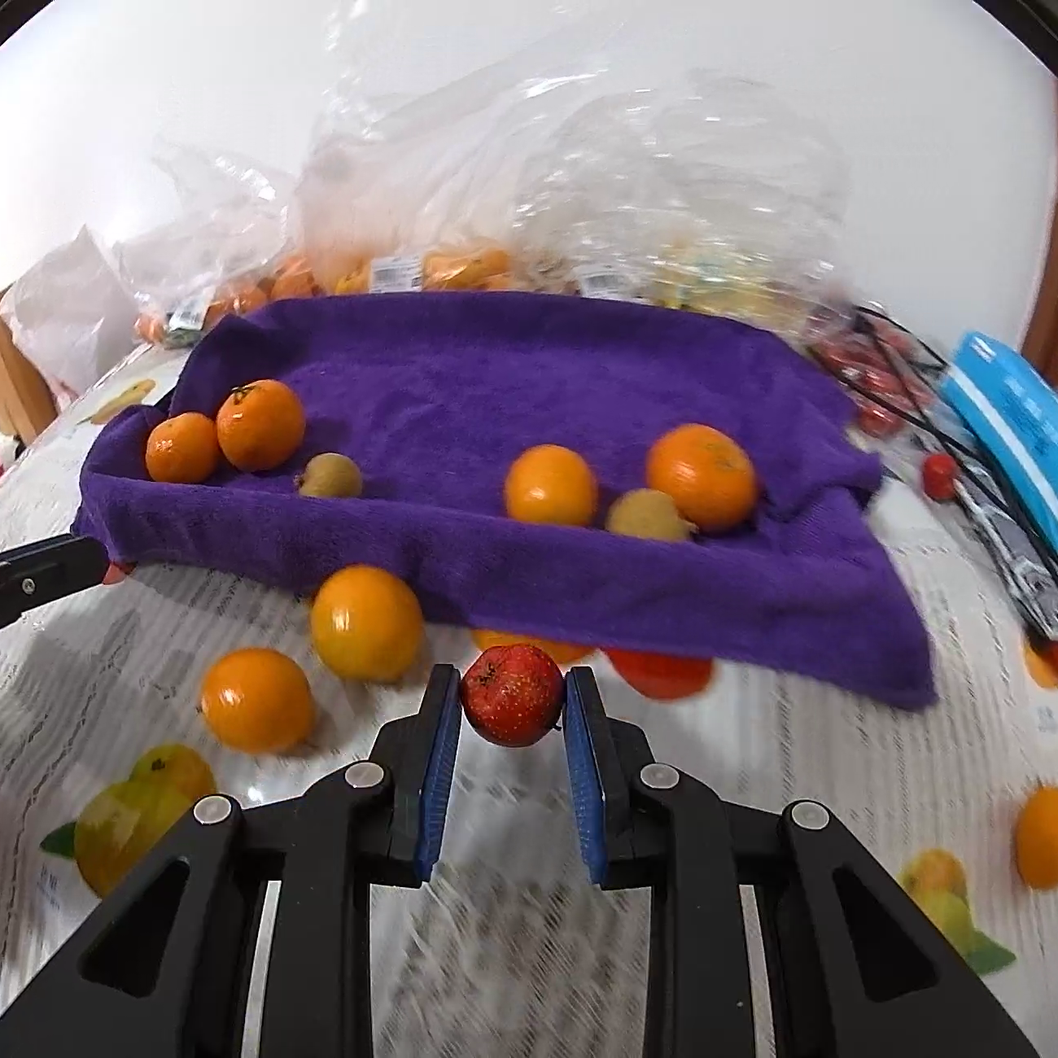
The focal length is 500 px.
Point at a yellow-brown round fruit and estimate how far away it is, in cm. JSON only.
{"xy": [369, 626], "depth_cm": 13.3}
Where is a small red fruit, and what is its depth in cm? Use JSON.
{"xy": [513, 688], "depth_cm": 10.8}
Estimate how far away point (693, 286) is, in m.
0.262
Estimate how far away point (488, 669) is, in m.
0.112
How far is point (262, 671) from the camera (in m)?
0.123
